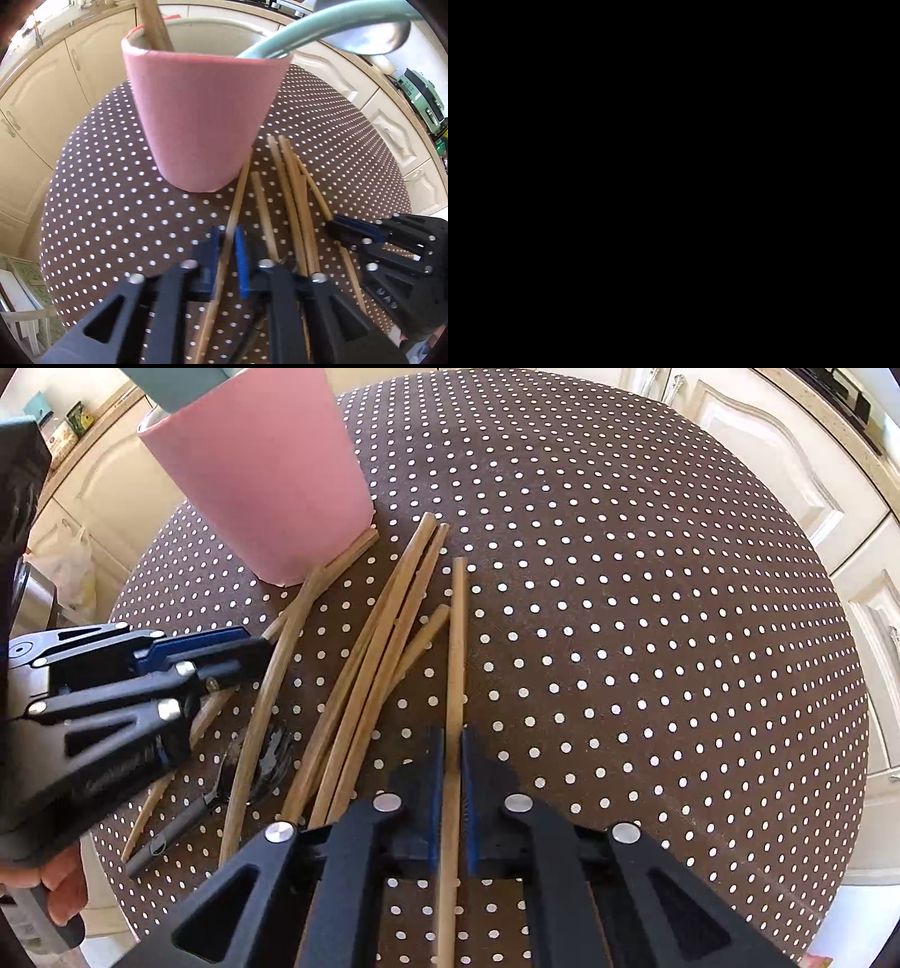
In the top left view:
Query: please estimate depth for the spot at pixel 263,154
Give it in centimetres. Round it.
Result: It's about 16 cm away.
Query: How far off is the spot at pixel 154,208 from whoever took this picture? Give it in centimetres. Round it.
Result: Roughly 12 cm.
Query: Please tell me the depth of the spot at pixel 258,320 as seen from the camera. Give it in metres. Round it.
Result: About 0.10 m.
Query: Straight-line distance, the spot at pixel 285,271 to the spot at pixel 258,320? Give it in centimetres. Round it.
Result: It comes to 7 cm.
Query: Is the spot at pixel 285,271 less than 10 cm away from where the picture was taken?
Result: Yes
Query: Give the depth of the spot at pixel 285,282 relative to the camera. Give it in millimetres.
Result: It's 63 mm away.
